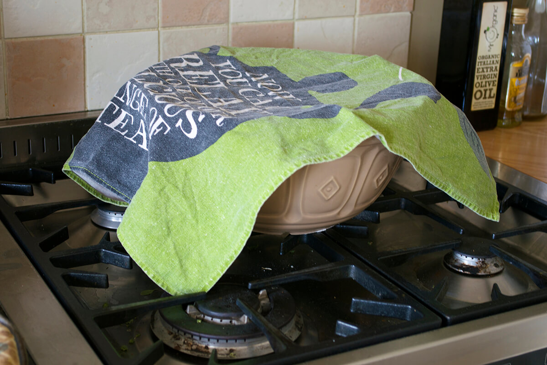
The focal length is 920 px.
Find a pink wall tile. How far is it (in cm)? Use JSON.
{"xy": [44, 76], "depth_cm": 129.6}
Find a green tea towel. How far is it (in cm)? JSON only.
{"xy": [254, 144], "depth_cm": 89.7}
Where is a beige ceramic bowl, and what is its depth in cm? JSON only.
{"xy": [328, 191], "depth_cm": 94.6}
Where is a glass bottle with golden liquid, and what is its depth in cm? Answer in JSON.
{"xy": [515, 71], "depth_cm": 153.2}
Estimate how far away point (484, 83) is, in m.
1.510
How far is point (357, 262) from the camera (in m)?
1.016
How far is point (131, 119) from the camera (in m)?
1.099
